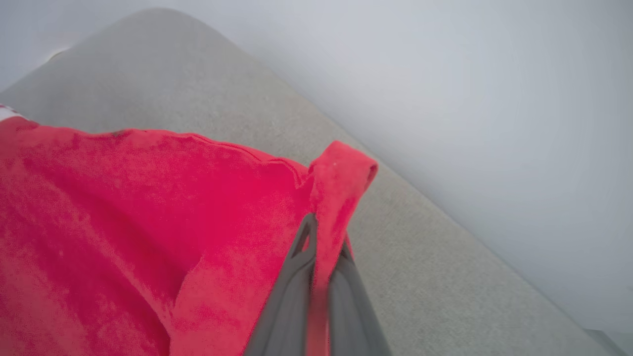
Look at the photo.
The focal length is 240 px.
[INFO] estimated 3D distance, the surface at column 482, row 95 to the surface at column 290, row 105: 24 centimeters
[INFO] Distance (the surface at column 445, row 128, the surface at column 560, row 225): 21 centimeters
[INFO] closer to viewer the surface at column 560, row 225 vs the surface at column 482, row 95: the surface at column 482, row 95
